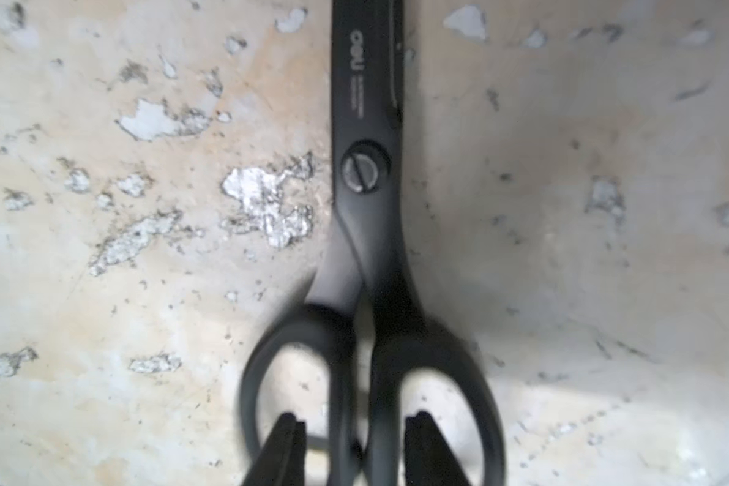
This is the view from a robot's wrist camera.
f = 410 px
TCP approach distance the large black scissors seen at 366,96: 21 millimetres
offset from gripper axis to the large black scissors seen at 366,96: 7 millimetres to the right, then 69 millimetres up
